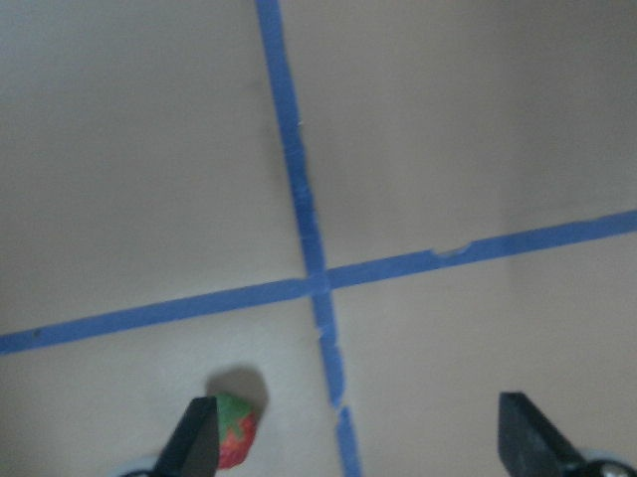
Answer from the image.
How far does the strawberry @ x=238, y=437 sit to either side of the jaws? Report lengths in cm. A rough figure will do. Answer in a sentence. Measured left/right from the fingertips, the strawberry @ x=238, y=437 sits 5 cm to the left.
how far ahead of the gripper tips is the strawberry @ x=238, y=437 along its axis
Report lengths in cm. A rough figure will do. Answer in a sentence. The forward distance from the fingertips along the approach axis to the strawberry @ x=238, y=437 is 4 cm.
